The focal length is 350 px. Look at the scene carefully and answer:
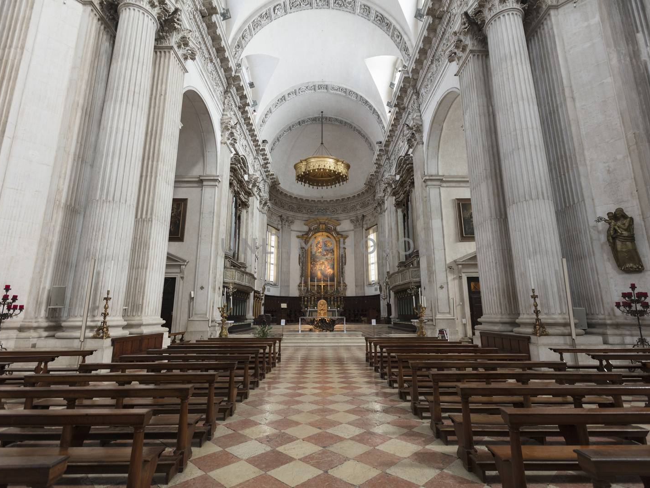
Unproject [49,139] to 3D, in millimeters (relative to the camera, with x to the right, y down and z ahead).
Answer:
(-4845, -1829, 6111)

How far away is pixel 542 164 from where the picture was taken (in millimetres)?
6530

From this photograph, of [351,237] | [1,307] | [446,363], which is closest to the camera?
[446,363]

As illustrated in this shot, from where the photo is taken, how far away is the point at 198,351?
16.4 ft

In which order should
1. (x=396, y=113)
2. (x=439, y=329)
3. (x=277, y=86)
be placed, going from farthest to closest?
1. (x=277, y=86)
2. (x=396, y=113)
3. (x=439, y=329)

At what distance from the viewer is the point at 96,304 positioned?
5915 millimetres

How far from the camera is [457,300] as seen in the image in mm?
11549

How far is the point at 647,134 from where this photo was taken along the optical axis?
238 inches

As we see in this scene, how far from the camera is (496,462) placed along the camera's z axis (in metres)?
2.05

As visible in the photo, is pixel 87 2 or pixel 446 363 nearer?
pixel 446 363

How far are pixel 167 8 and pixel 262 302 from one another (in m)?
15.9

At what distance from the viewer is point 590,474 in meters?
1.27

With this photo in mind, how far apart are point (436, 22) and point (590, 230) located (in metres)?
8.05

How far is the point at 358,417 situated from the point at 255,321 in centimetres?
1601

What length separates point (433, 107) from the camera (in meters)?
12.1

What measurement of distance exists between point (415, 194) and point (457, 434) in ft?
39.2

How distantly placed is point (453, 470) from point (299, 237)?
23553 millimetres

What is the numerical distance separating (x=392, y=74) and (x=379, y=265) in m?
11.0

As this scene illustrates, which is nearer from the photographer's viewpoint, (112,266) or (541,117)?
(112,266)

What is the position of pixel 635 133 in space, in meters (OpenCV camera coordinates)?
(5.45, -1.93, 6.11)

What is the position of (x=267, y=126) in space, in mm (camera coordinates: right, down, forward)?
(-3595, -7385, 21892)

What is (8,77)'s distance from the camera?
562 centimetres

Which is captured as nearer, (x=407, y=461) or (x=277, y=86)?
(x=407, y=461)
